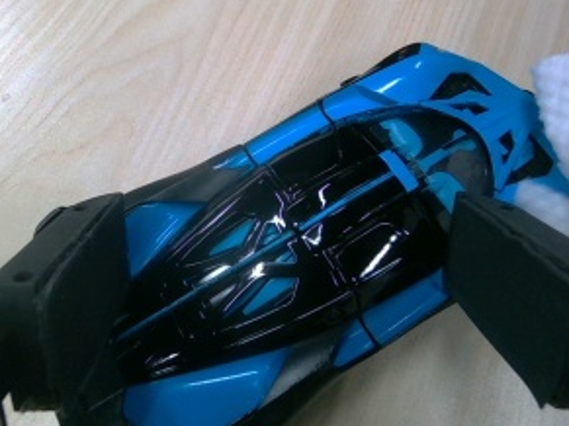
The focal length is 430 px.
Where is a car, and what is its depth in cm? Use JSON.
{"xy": [288, 239], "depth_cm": 9.5}
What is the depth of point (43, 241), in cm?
6.9
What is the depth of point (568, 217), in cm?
9.8
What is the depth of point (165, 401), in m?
0.091
